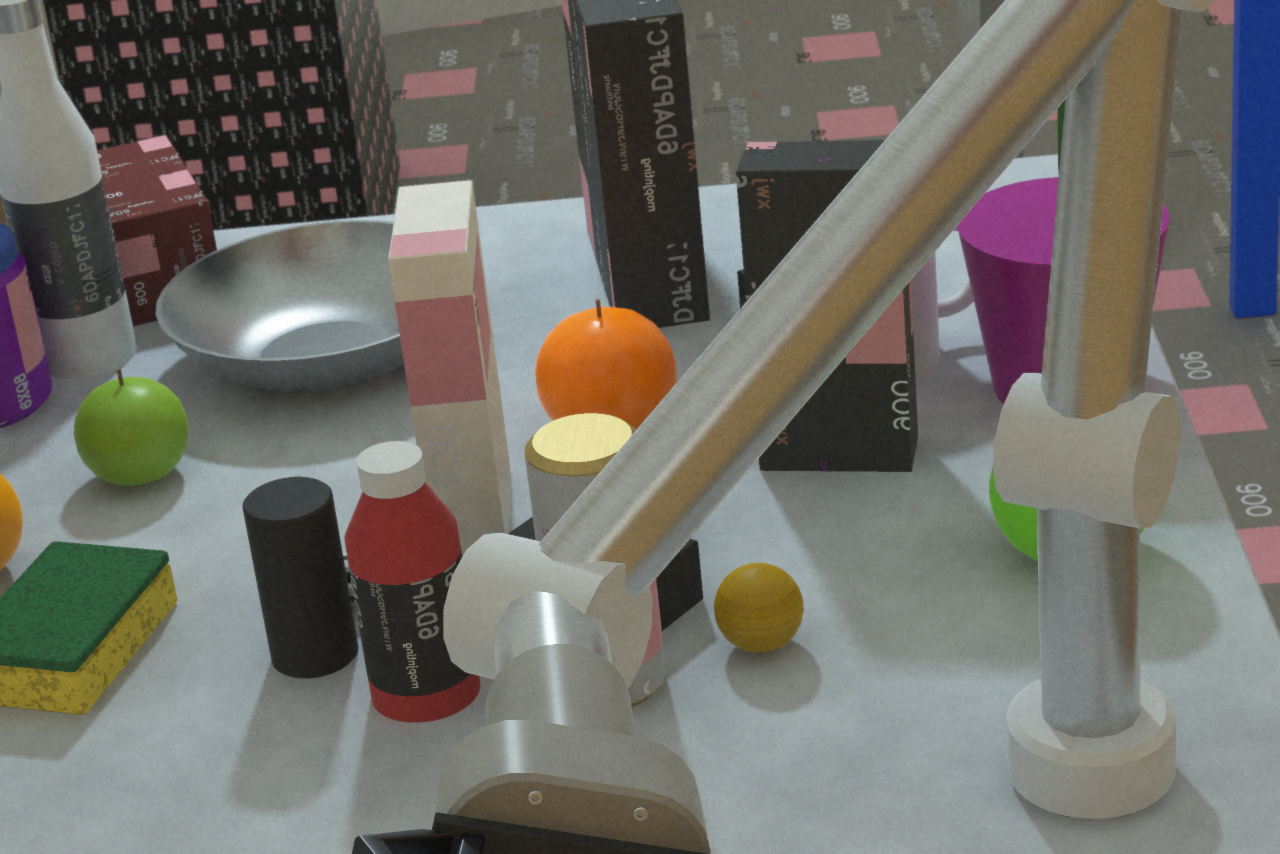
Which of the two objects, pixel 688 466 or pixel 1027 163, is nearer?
pixel 688 466

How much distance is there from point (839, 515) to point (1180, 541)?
0.174 metres

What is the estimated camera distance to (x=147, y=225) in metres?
1.629

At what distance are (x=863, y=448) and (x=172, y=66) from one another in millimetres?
2402

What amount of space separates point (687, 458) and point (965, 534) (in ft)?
1.271

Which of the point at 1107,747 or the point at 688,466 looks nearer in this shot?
the point at 688,466

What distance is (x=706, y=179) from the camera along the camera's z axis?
404.6cm

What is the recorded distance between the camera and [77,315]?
157.8 cm

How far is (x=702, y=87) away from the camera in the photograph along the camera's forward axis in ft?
14.376

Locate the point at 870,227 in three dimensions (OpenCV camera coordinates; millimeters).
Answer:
(87, -75, 999)

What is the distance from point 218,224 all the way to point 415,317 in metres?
2.501

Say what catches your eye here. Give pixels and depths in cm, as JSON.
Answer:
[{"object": "bottle", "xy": [58, 207], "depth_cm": 154.6}, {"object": "cylinder", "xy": [301, 576], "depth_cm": 125.8}]

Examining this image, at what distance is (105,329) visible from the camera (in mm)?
1591

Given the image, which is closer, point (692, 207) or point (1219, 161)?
point (692, 207)

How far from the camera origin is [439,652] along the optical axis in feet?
4.034

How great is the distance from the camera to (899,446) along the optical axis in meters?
1.400

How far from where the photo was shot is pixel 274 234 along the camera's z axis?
5.399ft

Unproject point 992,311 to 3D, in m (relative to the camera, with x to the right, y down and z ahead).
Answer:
(0.189, -0.062, 1.423)
